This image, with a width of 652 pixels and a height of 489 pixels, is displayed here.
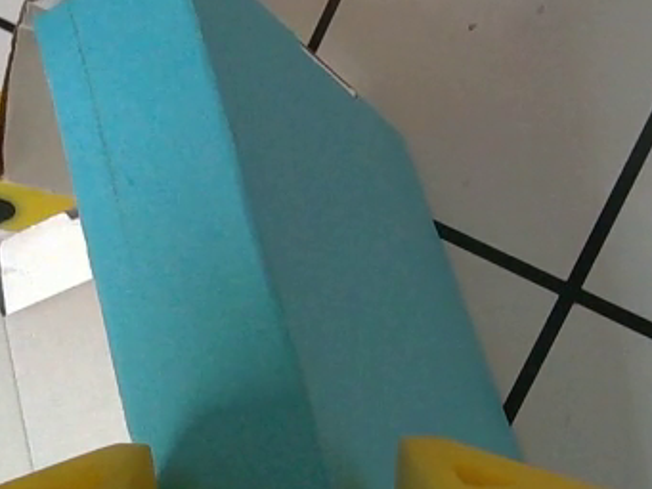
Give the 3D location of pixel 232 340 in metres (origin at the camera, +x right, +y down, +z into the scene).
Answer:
(-0.012, 0.012, 0.093)

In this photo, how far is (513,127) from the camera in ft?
0.701

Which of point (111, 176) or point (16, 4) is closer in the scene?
point (111, 176)

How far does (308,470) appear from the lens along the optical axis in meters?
0.087

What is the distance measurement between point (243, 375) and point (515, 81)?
0.151 meters

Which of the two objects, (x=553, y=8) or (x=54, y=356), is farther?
(x=54, y=356)

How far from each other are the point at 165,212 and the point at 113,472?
0.111 feet

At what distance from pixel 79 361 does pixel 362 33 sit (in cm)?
14.6

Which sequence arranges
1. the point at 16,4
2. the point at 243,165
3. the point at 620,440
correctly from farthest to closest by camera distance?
the point at 16,4 > the point at 620,440 > the point at 243,165

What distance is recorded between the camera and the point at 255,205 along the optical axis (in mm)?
96

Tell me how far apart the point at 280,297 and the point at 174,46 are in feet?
0.123

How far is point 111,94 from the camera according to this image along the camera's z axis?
0.104 meters

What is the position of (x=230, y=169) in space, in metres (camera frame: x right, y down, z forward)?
(-0.012, -0.010, 0.096)

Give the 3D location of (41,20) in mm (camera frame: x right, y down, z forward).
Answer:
(-43, -34, 109)

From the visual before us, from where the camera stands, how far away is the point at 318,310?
10.4cm

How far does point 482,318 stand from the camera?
0.696ft

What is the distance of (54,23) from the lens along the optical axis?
10.8 cm

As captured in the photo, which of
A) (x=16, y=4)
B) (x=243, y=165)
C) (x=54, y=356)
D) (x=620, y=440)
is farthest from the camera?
(x=16, y=4)

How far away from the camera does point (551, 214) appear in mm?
208

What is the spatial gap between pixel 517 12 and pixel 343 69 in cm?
5.3

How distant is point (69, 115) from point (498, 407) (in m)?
0.140

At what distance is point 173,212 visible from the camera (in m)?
0.098
